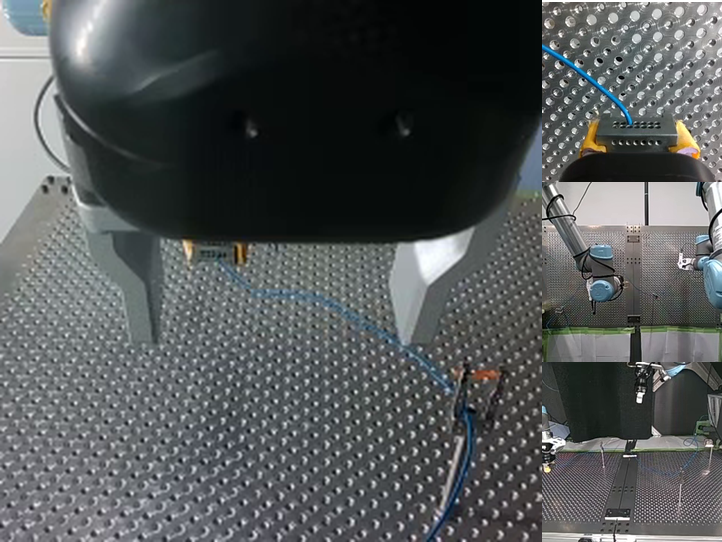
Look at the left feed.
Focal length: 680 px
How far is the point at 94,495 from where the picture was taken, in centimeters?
58.8
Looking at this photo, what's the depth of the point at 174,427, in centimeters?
65.3
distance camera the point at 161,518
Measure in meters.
0.572
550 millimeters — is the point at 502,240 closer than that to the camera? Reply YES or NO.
NO.
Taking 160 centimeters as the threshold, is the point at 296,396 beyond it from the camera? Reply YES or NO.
NO.
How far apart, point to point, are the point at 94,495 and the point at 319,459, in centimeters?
20.4
